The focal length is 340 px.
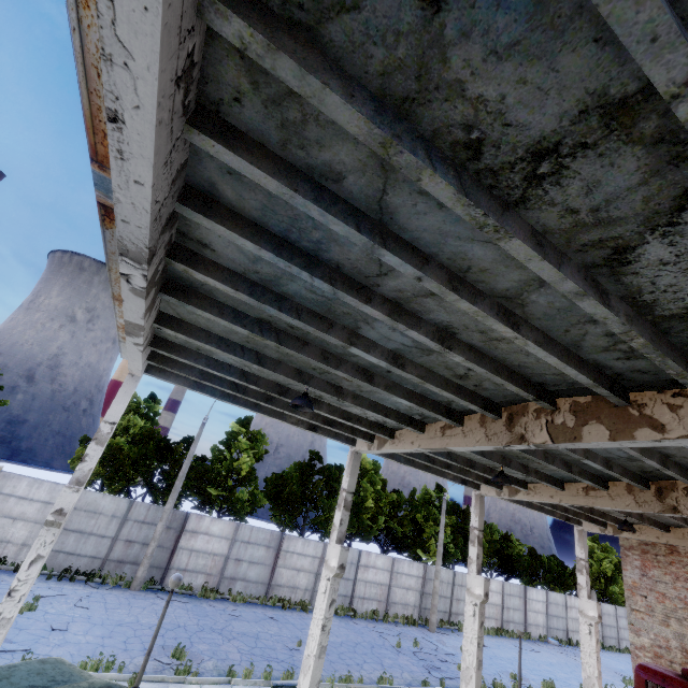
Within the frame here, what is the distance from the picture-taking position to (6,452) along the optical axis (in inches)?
2357

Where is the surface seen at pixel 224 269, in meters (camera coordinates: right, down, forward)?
(-1.72, -1.07, 4.94)

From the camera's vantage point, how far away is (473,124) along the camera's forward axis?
2.43 m

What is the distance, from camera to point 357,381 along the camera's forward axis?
6820mm

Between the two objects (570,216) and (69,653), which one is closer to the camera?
(570,216)

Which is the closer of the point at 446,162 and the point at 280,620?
the point at 446,162

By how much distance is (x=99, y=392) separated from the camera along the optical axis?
261 ft

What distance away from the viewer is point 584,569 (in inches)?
613

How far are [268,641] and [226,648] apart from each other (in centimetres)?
242

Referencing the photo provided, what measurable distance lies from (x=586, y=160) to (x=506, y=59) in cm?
94

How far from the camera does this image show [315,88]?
2.22m

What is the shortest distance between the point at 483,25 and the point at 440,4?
0.27 metres

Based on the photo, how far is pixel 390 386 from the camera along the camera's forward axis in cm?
711

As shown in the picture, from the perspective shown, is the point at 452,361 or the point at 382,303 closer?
the point at 382,303

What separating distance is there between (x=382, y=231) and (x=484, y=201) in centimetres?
106

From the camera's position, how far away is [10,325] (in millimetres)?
71750

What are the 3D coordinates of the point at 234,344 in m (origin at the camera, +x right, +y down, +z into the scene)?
(-2.23, 0.01, 7.02)

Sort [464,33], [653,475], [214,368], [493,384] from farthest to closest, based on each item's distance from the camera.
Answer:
[653,475], [214,368], [493,384], [464,33]

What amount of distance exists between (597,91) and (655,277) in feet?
6.67

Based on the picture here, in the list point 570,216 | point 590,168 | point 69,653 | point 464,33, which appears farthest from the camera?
point 69,653

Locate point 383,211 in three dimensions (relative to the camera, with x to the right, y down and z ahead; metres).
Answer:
(0.39, -1.31, 3.40)

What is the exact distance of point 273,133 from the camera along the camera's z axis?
2943mm

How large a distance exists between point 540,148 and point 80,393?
92.6 meters
